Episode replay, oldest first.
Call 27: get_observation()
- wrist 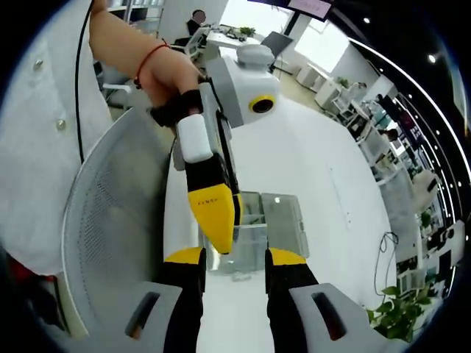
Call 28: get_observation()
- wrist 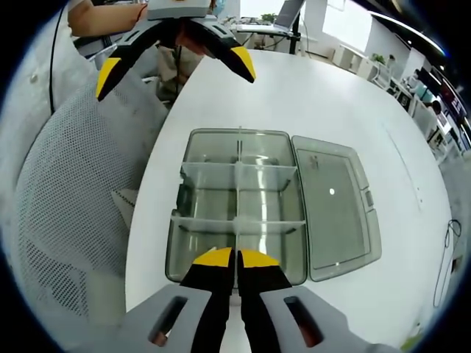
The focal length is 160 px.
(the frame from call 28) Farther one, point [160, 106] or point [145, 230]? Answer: Point [160, 106] is farther.
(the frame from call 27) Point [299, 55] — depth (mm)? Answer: Its depth is about 3290 mm.
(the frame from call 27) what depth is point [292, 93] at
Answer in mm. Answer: 2877 mm or so.
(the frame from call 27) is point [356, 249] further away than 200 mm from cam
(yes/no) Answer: yes
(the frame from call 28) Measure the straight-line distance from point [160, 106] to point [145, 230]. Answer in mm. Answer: Estimated: 226 mm.
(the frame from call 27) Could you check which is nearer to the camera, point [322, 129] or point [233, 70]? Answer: Going with point [233, 70].
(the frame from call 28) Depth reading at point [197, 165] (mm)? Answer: Around 141 mm.
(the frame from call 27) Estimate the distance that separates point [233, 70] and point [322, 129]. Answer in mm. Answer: Close to 806 mm.
